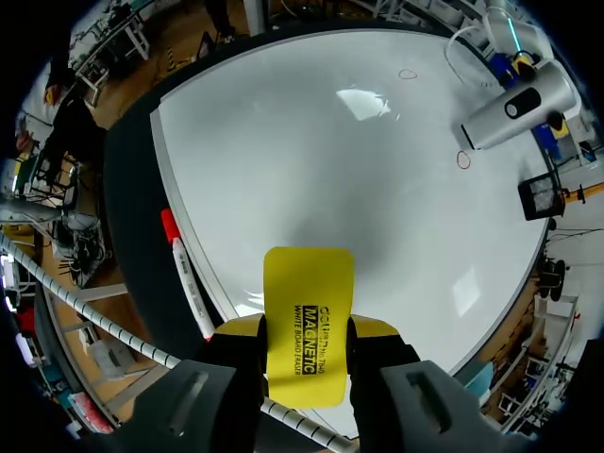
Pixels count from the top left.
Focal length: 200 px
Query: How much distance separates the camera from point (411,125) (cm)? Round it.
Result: 20
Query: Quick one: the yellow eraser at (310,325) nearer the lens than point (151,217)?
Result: yes
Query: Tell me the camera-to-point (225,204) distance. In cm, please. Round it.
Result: 19
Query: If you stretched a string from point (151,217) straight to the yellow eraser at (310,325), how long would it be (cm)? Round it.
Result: 22
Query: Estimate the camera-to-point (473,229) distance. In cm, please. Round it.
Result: 19
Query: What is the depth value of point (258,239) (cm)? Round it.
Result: 18
